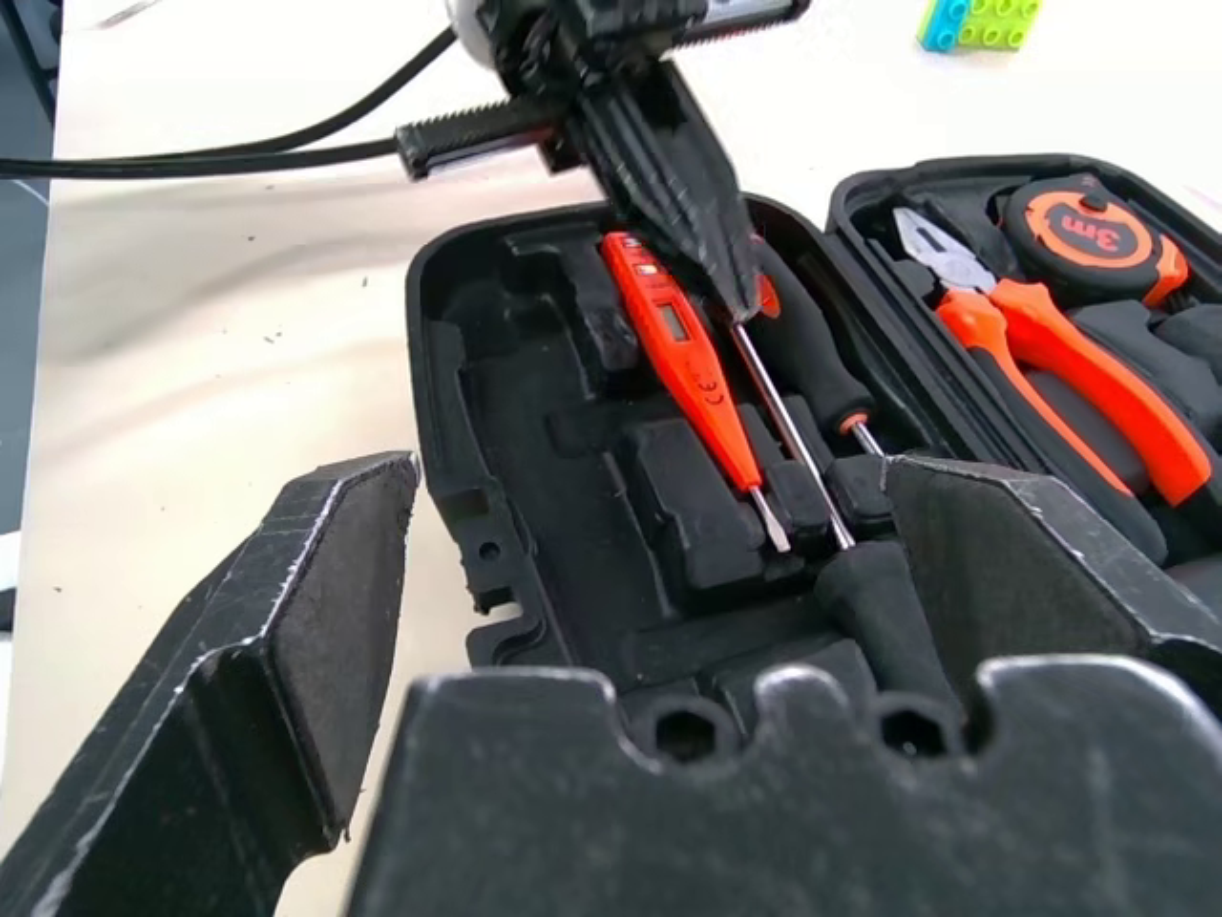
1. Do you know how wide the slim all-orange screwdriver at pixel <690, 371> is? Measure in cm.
1.6 cm
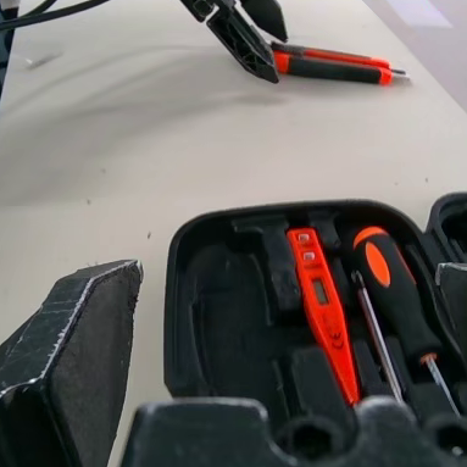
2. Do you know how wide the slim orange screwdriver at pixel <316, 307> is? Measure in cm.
1.8 cm
